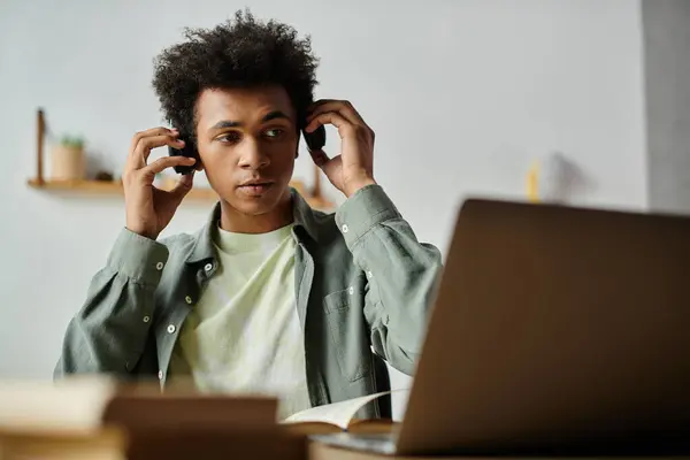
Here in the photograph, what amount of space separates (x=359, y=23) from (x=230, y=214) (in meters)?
2.04

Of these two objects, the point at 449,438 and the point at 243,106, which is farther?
the point at 243,106

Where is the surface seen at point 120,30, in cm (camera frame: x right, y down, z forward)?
(-82, -72, 312)

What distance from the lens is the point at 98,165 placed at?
309cm

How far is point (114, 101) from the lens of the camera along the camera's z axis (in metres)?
3.09

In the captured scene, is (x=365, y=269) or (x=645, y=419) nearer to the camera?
(x=645, y=419)

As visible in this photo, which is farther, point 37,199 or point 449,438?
point 37,199

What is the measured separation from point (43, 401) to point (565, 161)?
326 cm

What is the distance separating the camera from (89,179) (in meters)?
3.09

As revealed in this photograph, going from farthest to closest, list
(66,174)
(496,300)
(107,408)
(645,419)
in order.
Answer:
(66,174) → (645,419) → (496,300) → (107,408)

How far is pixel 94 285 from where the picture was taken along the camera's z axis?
4.21 feet

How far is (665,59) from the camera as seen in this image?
3.47 m

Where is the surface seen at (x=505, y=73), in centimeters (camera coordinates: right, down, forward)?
(63, -61, 335)

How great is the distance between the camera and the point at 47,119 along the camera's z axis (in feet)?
10.0

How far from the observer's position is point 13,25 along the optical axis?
120 inches

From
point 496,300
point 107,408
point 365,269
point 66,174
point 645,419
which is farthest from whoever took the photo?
point 66,174

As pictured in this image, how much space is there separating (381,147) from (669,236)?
9.53ft

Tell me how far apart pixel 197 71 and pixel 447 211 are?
2024 millimetres

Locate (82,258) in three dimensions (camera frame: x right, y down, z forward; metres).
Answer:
(-0.93, 0.10, 3.04)

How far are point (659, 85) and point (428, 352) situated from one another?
3431 mm

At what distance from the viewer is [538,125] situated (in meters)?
3.37

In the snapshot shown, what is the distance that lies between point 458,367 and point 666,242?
0.37 feet

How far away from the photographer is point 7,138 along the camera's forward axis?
10.0ft
